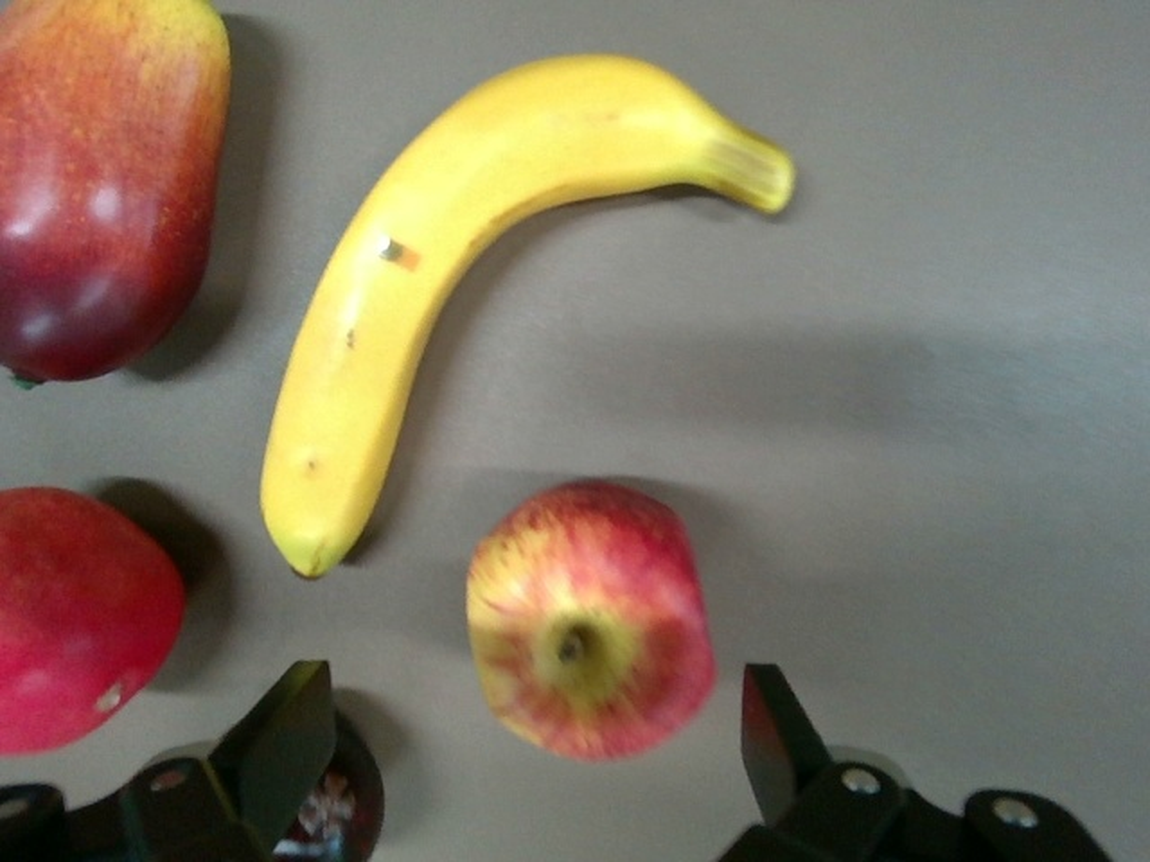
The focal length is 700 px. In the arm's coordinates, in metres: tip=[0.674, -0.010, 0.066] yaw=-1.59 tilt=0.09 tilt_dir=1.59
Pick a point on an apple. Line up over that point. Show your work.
Apple: at (592, 620)
Where the gripper would land: (541, 688)
Error right in the image ≈ 0.013 m
Error up in the image ≈ 0.017 m
Image right, in the arm's axes = (cos(yaw), sin(yaw)) = (cos(-1.59), sin(-1.59)) = (-0.019, -1.000)
Image up, in the arm's axes = (-sin(yaw), cos(yaw)) = (1.000, -0.019)
Move = error right * image right + error up * image up = 0.013 * (-0.019, -1.000) + 0.017 * (1.000, -0.019) = (0.017, -0.013) m
New position = tip + move = (0.674, -0.010) + (0.017, -0.013) = (0.691, -0.023) m
Distance to move = sqrt(0.017^2 + (-0.013)^2) = 0.021 m
Lined up to begin with (within 0.02 m)? 0.021 >= 0.02, so no
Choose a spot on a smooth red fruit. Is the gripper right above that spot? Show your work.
Smooth red fruit: at (72, 620)
Where the gripper would land: (541, 688)
Error right in the image ≈ -0.132 m
Error up in the image ≈ 0.012 m
Image right, in the arm's axes = (cos(yaw), sin(yaw)) = (cos(-1.59), sin(-1.59)) = (-0.019, -1.000)
Image up, in the arm's axes = (-sin(yaw), cos(yaw)) = (1.000, -0.019)
Move = error right * image right + error up * image up = -0.132 * (-0.019, -1.000) + 0.012 * (1.000, -0.019) = (0.015, 0.132) m
New position = tip + move = (0.674, -0.010) + (0.015, 0.132) = (0.689, 0.122) m
Distance to move = sqrt(0.015^2 + 0.132^2) = 0.133 m
Lined up (within 0.02 m)? 0.133 >= 0.02, so no
